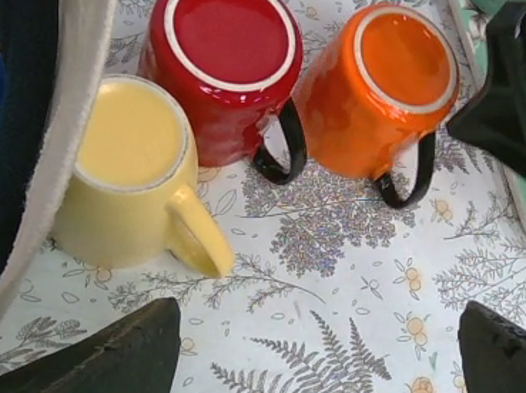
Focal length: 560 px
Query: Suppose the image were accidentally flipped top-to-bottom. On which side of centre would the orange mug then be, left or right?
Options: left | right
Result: right
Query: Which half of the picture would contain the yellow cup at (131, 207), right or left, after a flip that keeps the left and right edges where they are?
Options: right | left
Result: left
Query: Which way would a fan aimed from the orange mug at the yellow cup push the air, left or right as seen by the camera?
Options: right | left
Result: left
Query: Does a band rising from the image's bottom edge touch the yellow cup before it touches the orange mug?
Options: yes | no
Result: yes
